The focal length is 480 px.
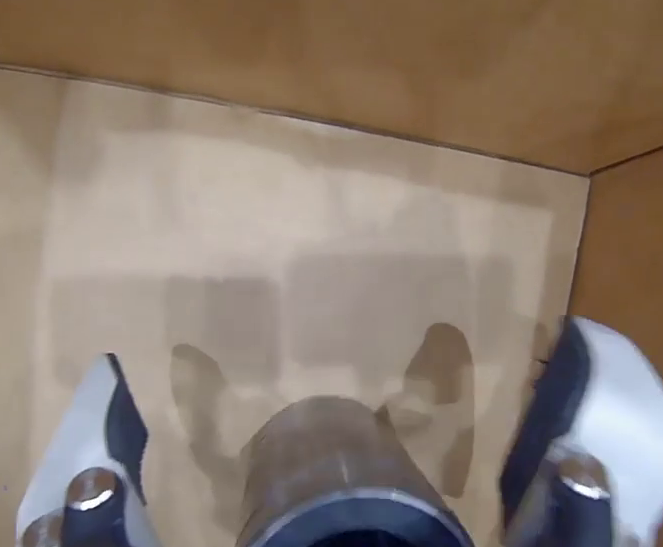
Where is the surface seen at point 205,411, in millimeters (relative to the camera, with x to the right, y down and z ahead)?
(-41, 44, 149)

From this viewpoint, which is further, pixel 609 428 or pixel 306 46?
pixel 306 46

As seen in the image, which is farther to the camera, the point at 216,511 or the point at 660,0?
the point at 216,511

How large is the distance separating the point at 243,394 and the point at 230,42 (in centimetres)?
9.8

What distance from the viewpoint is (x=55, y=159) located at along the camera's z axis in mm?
148

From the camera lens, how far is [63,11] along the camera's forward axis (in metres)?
0.117

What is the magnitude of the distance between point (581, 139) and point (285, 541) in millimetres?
132

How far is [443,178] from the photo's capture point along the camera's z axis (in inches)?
6.24

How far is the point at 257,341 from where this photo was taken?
15.1 centimetres

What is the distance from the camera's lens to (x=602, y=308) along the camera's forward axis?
145 millimetres

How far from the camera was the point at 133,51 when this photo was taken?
0.133 metres

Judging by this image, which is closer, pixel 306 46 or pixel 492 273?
pixel 306 46

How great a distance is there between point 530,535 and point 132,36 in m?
0.140

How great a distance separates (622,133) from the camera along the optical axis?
0.131m

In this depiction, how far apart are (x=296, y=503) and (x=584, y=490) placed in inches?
1.85

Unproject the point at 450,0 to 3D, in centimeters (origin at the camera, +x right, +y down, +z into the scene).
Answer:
(2.2, -5.1, 9.5)

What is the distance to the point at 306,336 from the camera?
0.500 ft

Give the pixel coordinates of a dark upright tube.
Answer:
[338, 476]
